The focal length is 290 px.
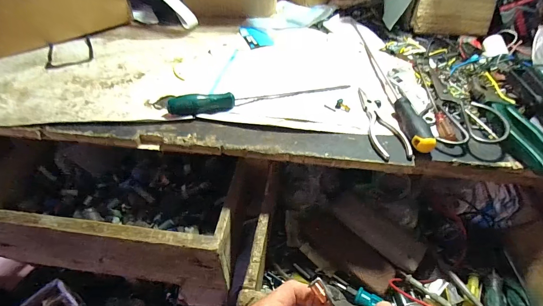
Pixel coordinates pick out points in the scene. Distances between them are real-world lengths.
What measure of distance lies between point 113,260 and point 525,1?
0.78 metres

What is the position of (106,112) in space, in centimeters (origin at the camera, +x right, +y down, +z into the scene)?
(-24.5, -6.0, 42.7)

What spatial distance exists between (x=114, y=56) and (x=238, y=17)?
285 millimetres

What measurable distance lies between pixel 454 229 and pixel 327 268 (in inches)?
8.76

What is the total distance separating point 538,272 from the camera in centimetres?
39.1

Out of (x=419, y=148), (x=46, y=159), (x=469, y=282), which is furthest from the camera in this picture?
(x=46, y=159)

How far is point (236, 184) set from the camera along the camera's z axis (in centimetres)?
47.3

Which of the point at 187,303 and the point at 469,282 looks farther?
the point at 187,303

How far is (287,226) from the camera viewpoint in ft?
1.56

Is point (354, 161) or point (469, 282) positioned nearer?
point (354, 161)

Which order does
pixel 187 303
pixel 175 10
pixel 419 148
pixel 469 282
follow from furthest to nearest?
pixel 187 303 → pixel 175 10 → pixel 469 282 → pixel 419 148

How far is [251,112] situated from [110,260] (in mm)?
295

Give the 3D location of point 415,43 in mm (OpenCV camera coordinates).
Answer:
(286, -218, 573)

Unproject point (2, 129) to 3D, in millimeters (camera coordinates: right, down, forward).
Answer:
(-383, -34, 410)

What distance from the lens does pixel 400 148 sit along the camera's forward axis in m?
0.38

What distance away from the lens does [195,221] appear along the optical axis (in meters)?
0.44

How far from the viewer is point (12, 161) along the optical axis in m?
0.48

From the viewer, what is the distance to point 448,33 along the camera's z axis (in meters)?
0.56

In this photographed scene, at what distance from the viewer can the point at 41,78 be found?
494 mm

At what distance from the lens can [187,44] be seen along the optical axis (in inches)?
23.11

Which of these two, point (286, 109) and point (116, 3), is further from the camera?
point (116, 3)

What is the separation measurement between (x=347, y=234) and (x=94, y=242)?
36.8cm

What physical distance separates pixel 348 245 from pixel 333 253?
2.6 centimetres
